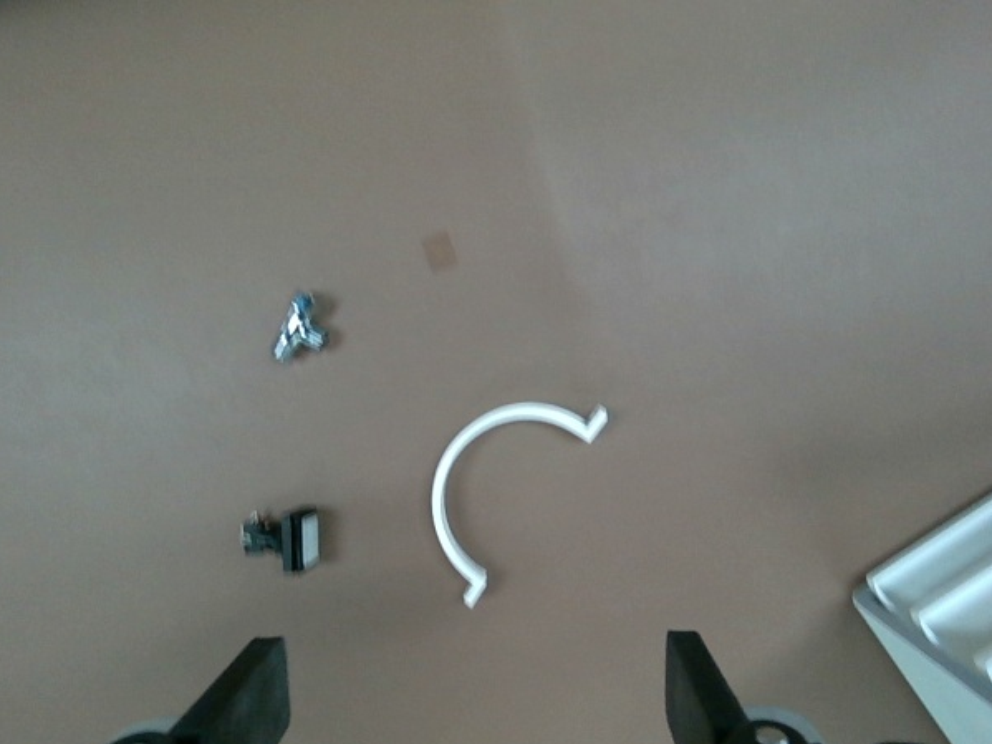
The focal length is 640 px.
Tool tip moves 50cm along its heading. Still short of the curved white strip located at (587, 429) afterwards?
Nope.
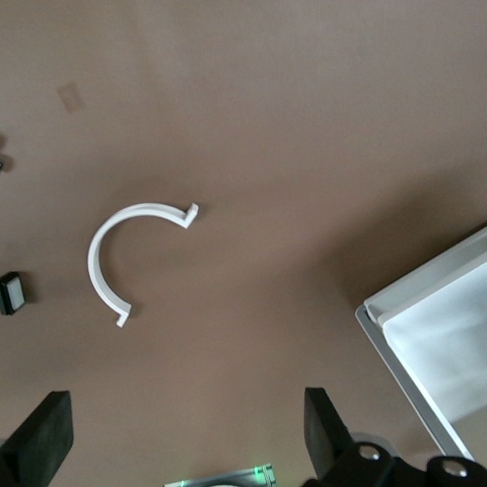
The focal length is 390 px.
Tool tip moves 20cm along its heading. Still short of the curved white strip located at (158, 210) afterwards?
Yep.
